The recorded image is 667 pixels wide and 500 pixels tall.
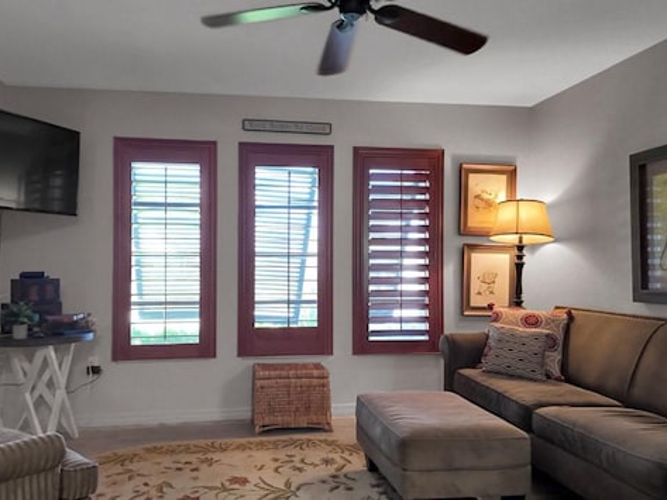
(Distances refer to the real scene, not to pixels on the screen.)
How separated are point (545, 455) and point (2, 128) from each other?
3.67m

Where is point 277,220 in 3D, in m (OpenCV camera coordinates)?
(-0.46, -0.24, 4.16)

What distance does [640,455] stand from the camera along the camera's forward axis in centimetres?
222

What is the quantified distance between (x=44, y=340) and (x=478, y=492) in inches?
103

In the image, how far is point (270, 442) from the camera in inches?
138

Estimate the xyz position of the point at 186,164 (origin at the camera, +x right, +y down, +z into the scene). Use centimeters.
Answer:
(-115, -67, 400)

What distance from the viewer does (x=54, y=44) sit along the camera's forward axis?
3086 mm

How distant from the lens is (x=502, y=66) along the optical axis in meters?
3.69

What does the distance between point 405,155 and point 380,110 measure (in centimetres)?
43

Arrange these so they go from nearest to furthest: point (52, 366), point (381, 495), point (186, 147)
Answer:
point (381, 495) → point (52, 366) → point (186, 147)

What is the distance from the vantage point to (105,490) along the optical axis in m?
2.71

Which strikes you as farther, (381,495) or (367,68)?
(367,68)

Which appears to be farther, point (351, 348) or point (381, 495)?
point (351, 348)

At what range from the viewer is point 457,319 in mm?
4504

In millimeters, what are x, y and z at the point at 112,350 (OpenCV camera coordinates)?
(-1683, 761, 3846)

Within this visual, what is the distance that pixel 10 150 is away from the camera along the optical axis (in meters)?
3.18

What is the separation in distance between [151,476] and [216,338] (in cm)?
129

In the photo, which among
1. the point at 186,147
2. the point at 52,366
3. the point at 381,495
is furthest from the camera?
the point at 186,147

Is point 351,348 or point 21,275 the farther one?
point 351,348

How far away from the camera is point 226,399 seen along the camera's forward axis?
159 inches

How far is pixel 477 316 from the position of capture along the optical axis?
4510 mm

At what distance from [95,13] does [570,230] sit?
3580mm

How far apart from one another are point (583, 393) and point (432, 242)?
169 cm
